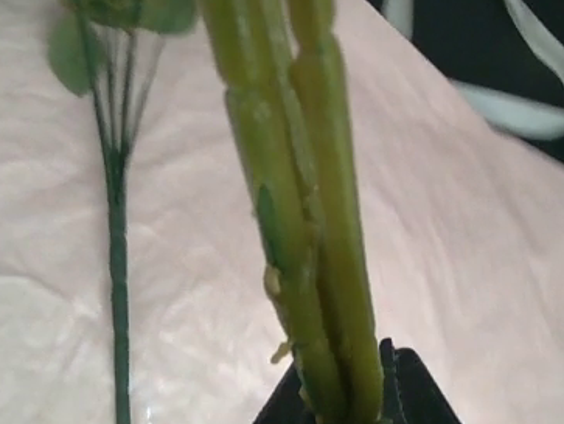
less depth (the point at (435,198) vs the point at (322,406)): the point at (322,406)
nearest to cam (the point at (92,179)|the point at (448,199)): the point at (92,179)
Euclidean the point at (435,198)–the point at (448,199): 11 mm
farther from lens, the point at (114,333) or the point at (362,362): the point at (114,333)
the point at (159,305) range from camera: 344 mm
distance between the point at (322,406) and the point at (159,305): 277 mm
